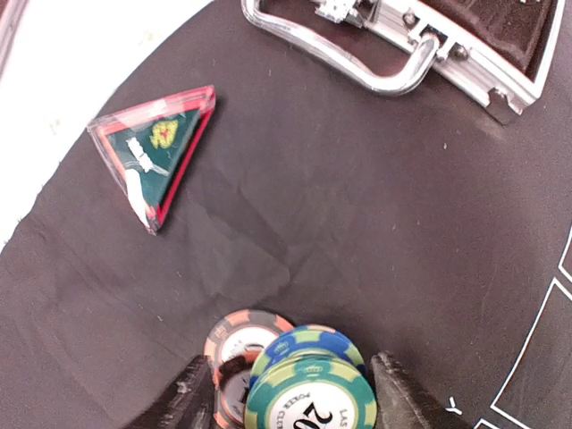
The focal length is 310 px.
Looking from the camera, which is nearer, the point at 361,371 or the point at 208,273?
the point at 361,371

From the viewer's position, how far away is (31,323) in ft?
0.372

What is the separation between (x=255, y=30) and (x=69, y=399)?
0.216 m

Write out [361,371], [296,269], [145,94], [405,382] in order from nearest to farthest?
[405,382] < [361,371] < [296,269] < [145,94]

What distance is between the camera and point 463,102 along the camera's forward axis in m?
0.130

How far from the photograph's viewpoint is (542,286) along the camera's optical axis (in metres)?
0.109

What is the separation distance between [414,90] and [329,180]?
65 mm

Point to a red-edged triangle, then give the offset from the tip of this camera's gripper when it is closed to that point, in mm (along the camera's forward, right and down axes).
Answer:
(155, 147), offset (34, -61, -82)

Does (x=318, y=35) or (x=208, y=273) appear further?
(x=318, y=35)

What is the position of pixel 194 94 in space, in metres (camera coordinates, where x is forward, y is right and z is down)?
(0.132, -0.044, -0.056)

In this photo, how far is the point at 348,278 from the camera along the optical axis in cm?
11.5

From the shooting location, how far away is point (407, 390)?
0.066 m

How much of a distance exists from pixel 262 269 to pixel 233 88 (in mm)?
85

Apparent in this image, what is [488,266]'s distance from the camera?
0.113 metres

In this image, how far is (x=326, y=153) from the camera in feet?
0.416

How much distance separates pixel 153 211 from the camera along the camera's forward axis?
120mm

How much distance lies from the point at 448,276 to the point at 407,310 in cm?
2.3

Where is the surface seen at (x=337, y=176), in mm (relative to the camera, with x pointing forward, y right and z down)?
(124, 21, -15)
